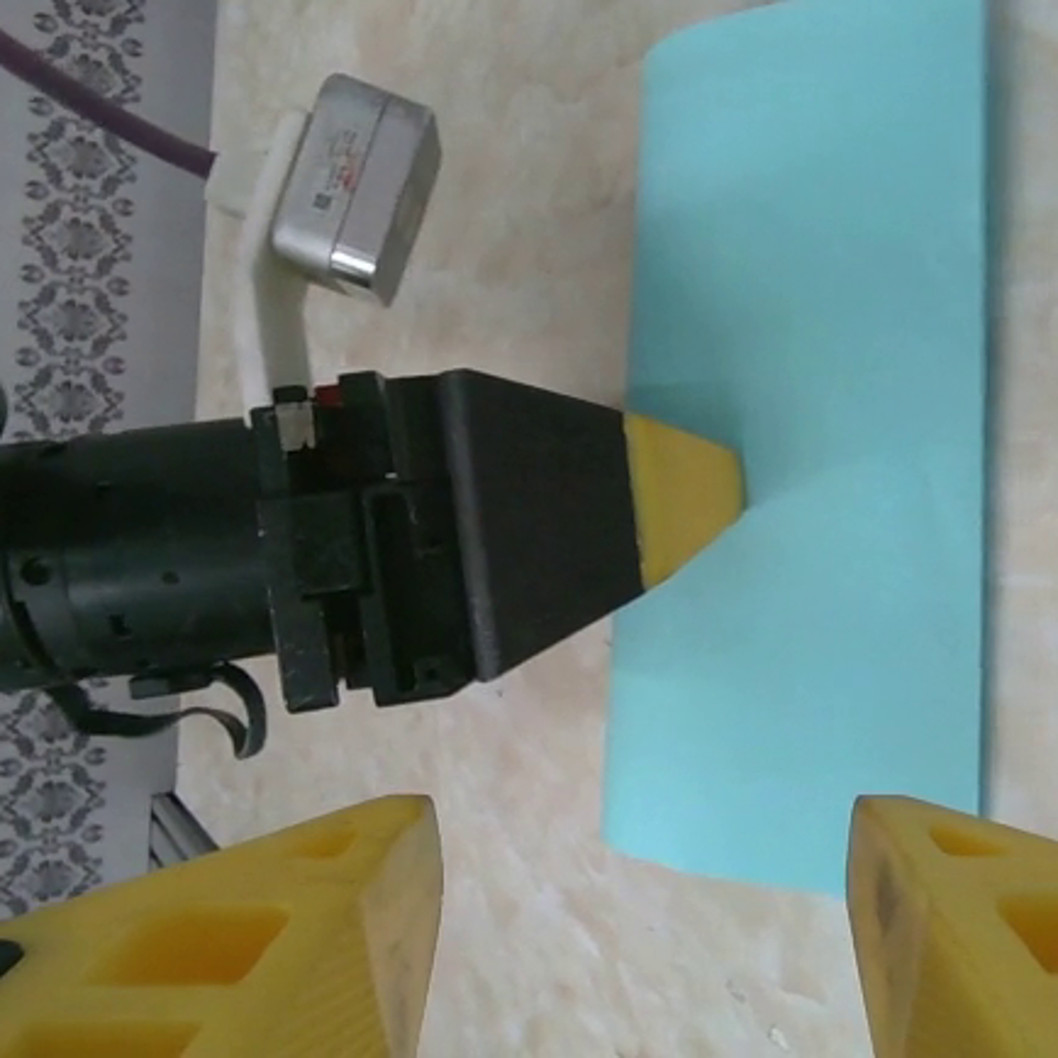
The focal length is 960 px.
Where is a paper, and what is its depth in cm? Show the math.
Position in the image: (798, 674)
Endpoints: (792, 885), (801, 0)
Apparent size = √((801 − 792)² + (885 − 0)²) = 885 px
Real size ≈ 21.3 cm
Distance from the camera = focal length × real size ÷ apparent size = 960 × 21.3 ÷ 885 = 23.1 cm
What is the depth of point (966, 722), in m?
0.200
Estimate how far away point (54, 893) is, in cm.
70.2
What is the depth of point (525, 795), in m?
0.333
